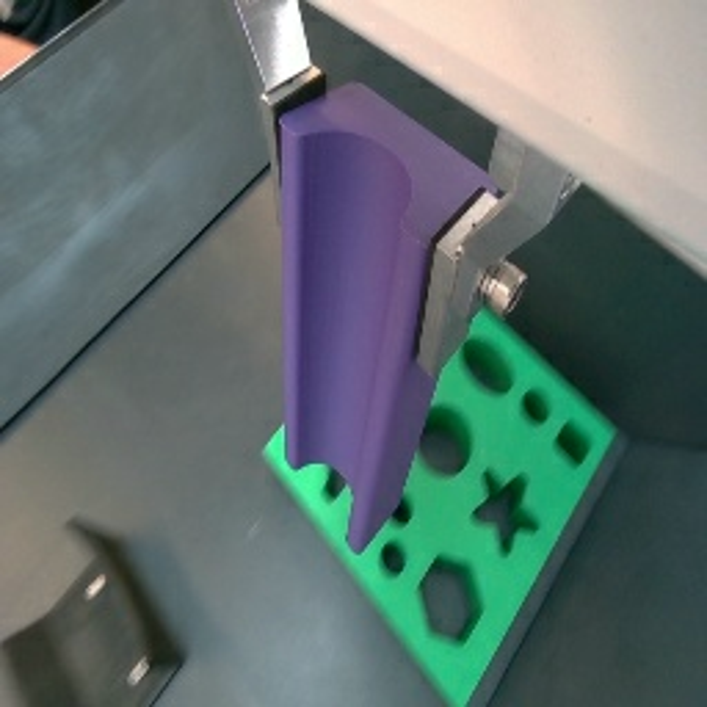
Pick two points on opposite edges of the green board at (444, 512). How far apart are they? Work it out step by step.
Actual size ~ 24.5 cm
Edges: (358, 578), (590, 404)
Apparent size = sqrt((590 - 358)**2 + (578 - 404)**2) = 290 px
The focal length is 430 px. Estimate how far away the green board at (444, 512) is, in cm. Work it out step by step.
Depth = focal length * actual size / apparent size = 430 * 24.5 / 290 = 36.3 cm
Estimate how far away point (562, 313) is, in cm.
43.7
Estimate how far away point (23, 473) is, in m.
0.46
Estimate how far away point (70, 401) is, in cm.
48.6
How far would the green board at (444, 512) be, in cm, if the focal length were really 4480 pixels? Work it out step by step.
Depth = focal length * actual size / apparent size = 4480 * 24.5 / 290 = 378.5 cm
